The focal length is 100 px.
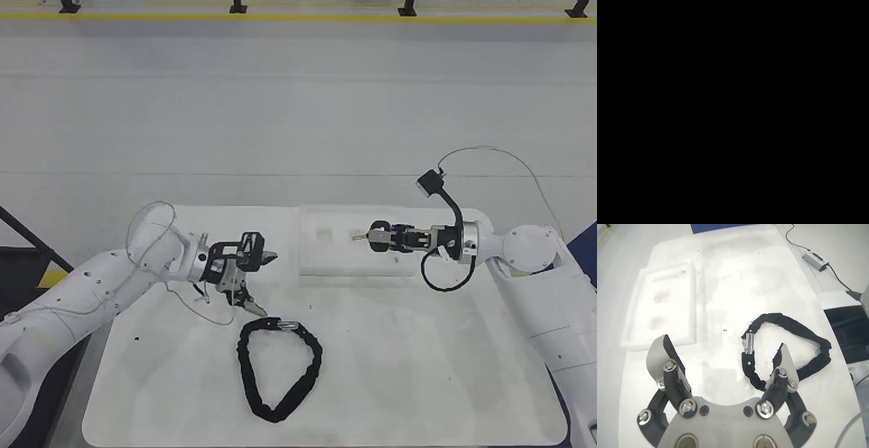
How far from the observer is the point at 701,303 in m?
0.329

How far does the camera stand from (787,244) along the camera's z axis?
4.364 feet

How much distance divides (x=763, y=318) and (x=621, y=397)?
43.6 centimetres

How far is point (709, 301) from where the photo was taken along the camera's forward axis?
1.081 feet

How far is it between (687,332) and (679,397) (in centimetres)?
20.6

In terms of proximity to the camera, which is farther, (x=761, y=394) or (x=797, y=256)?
(x=797, y=256)

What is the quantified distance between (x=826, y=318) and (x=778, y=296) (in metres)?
0.146

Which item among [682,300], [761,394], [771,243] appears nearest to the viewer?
[761,394]

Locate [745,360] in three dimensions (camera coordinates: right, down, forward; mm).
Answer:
(28, 56, 240)

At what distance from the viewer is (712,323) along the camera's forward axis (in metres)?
0.301

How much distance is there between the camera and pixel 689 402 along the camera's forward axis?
5.8 cm

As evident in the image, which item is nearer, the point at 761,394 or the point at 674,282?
the point at 761,394

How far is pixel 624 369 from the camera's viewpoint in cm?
25.7

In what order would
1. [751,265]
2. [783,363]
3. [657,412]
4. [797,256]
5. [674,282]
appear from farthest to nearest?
[797,256]
[751,265]
[674,282]
[783,363]
[657,412]

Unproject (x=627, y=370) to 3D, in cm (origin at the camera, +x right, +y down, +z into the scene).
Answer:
(-29.7, 9.8, 25.6)

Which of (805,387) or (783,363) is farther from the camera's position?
(805,387)

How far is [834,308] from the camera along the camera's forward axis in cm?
58.6

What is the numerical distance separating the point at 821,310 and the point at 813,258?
133.5 centimetres

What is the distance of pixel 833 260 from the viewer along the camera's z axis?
1222 millimetres

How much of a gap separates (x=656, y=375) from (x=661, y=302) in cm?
29.7

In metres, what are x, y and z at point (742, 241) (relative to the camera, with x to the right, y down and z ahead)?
(0.042, -0.403, 0.431)

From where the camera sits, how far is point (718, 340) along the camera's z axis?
0.282m

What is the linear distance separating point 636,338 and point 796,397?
0.358 meters
